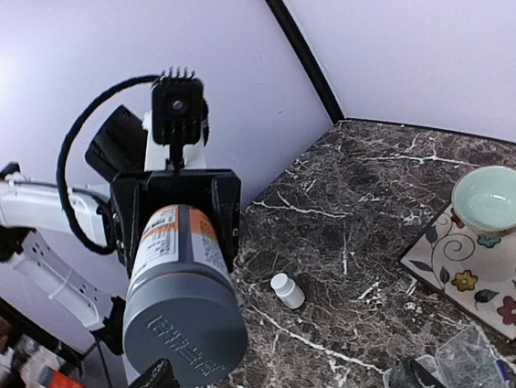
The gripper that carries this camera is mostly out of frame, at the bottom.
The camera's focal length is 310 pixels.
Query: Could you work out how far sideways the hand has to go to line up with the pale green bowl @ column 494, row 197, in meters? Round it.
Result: I'd say 0.30 meters right.
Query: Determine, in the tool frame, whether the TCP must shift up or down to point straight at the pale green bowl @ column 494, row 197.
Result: Move down.
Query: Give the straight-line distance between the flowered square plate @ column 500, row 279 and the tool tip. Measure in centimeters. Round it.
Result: Something like 37 centimeters.
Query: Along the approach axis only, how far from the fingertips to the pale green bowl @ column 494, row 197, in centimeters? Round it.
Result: 29 centimeters forward.
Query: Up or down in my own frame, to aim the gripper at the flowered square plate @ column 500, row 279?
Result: You'd move down.
